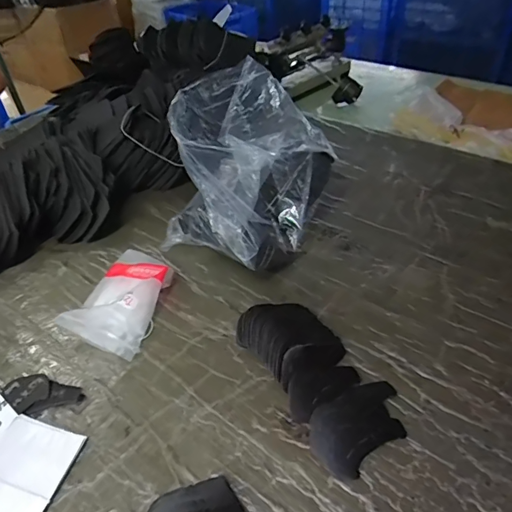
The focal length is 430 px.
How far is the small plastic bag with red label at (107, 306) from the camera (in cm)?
59.6
